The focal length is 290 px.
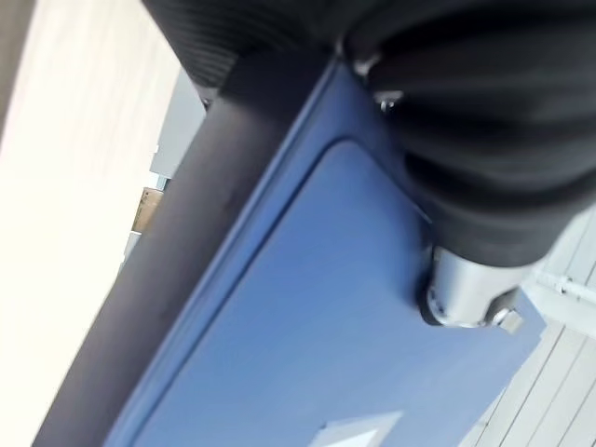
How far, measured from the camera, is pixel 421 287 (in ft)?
0.318

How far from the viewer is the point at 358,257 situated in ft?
0.261

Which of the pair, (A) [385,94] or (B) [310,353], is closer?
(A) [385,94]

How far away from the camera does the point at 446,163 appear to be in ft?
0.205

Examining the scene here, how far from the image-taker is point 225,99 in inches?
2.93

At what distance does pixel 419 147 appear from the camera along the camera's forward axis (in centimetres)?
6.4

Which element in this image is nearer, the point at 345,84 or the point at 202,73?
the point at 345,84

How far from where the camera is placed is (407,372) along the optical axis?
0.113m

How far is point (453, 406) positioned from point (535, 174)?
0.135 meters

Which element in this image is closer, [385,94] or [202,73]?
[385,94]

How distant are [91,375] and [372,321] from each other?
8.0 centimetres

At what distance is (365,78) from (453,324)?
8.1 cm

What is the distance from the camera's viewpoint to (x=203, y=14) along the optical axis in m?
0.066

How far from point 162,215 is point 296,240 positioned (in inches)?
1.48

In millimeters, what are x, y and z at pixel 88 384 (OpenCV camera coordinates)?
(-58, 38, 78)

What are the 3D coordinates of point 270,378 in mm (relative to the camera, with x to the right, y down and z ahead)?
(-10, 39, 82)

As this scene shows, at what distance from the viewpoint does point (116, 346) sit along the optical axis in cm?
7.4

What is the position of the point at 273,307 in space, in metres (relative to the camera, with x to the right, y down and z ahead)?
(-0.008, 0.017, 0.073)

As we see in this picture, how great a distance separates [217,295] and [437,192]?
0.056 m

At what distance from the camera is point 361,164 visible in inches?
2.72

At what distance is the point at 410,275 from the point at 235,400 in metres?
0.063
